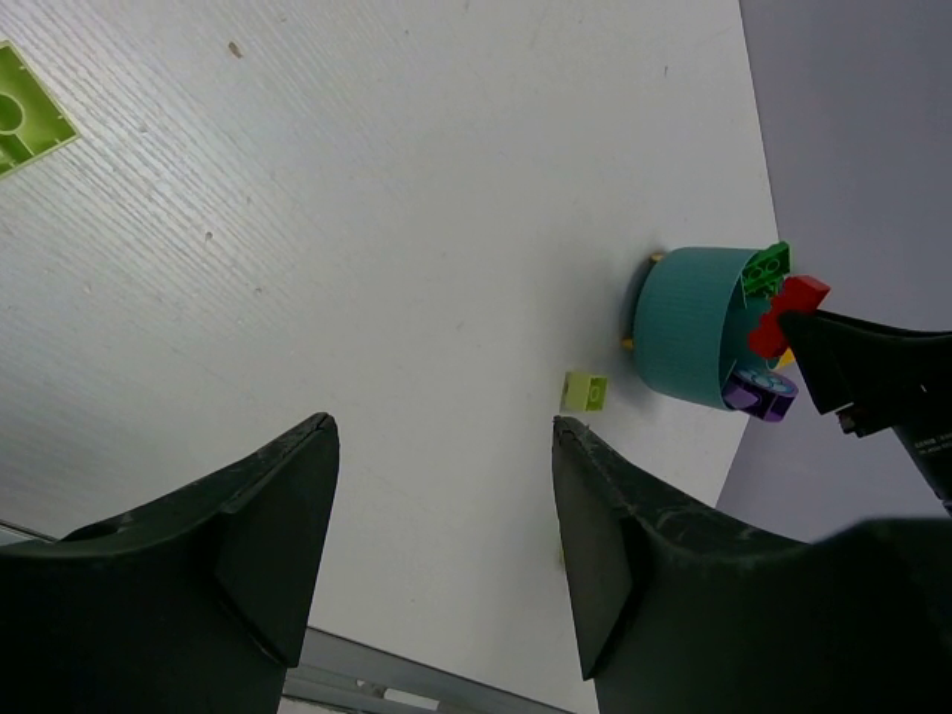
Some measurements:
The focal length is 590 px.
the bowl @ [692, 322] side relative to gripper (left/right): Right.
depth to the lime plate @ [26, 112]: 19 centimetres.
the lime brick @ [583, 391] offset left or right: Right: 10 centimetres.
